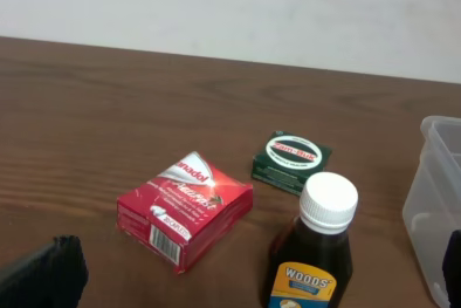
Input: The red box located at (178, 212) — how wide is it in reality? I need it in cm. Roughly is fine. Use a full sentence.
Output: Width-wise, the red box located at (178, 212) comes in at 8 cm.
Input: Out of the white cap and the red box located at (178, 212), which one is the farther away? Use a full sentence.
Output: Between the white cap and the red box located at (178, 212), the object deeper in the scene is the red box.
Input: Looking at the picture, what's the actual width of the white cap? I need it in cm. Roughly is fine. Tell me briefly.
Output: The width of the white cap is 3 cm.
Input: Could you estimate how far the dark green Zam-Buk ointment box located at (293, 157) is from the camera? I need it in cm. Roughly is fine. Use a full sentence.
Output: From where the picture was taken, the dark green Zam-Buk ointment box located at (293, 157) is about 37 cm away.
